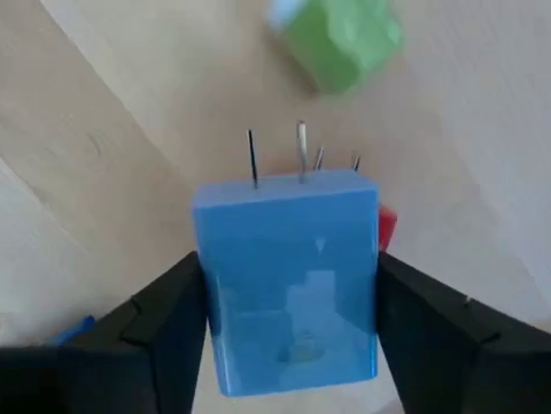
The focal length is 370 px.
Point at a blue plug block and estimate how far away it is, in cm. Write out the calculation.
Pixel: (285, 276)
Edges: (208, 293), (376, 270)
Size in pixels = √((376 − 208)² + (293 − 270)²) = 170 px
Actual size ≈ 4.2 cm
Distance = focal length × actual size / size in pixels = 370 × 4.2 / 170 = 9.1 cm
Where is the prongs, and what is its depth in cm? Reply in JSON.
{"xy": [302, 151], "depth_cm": 14.0}
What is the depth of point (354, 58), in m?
0.11
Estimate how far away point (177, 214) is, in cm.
14.5
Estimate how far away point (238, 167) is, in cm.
14.2
